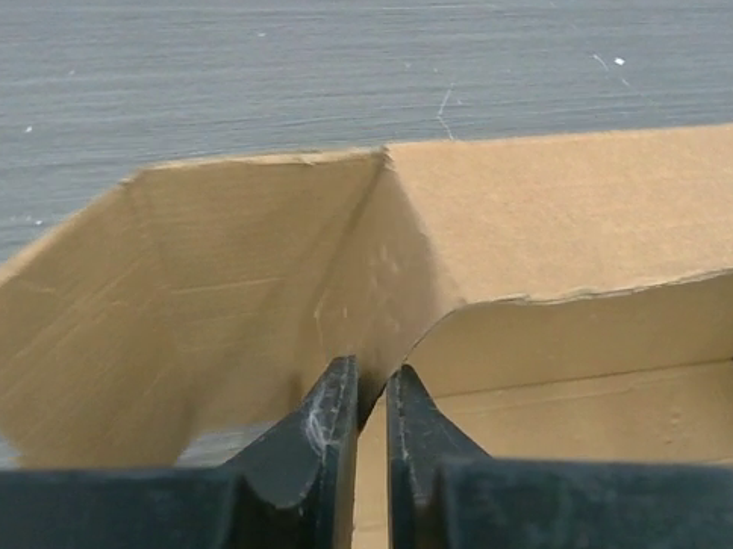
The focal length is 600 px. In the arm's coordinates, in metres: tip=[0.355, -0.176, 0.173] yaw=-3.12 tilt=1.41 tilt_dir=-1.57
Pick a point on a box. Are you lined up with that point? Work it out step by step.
Box: at (514, 291)
Where the gripper would land if lowered straight down: (315, 498)
Error right in the picture ≈ 0.028 m
Error up in the picture ≈ 0.006 m
Picture right, in the arm's axes = (cos(yaw), sin(yaw)) = (cos(-3.12), sin(-3.12)) = (-1.000, -0.022)
Picture up, in the arm's axes = (-sin(yaw), cos(yaw)) = (0.022, -1.000)
Move = error right × picture right + error up × picture up = 0.028 × (-1.000, -0.022) + 0.006 × (0.022, -1.000) = (-0.028, -0.007) m
Goal = tip + move = (0.355, -0.176) + (-0.028, -0.007) = (0.327, -0.183) m
Distance to move = √((-0.028)² + (-0.007)²) = 0.029 m
Lined up (within 0.02 m)? 0.029 ≥ 0.02, so no
